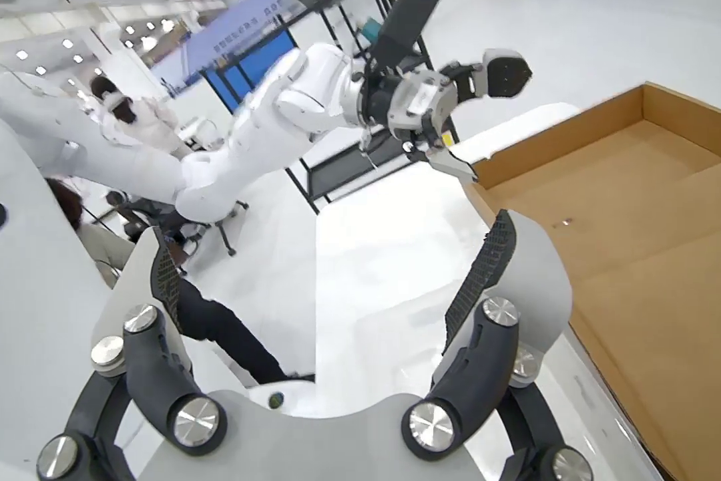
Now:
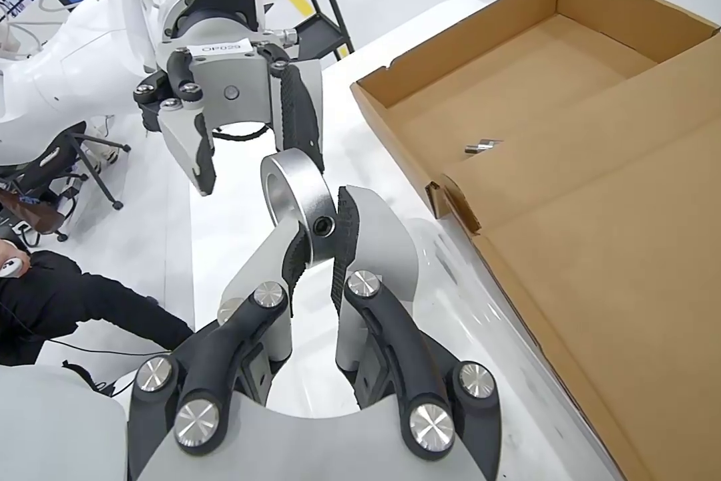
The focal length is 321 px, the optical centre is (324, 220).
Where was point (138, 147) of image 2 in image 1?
[255, 206]
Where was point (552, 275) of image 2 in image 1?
[617, 321]
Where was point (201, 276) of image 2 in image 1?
[326, 303]
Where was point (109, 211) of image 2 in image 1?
[224, 256]
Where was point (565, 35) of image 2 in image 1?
[650, 137]
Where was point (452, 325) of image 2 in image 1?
hidden
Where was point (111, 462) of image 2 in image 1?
hidden
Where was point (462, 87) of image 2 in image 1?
[553, 176]
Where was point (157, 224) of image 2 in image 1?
[264, 271]
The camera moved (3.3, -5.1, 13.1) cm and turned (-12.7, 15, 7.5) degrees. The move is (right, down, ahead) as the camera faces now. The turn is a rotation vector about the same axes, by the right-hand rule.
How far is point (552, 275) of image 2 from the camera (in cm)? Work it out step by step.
In image 1: (617, 321)
Lens distortion: too large to triangulate
Depth by eye ≈ 23.2 cm
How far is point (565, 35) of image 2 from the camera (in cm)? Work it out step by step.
In image 1: (650, 137)
Lens distortion: too large to triangulate
Depth by eye ≈ 40.9 cm
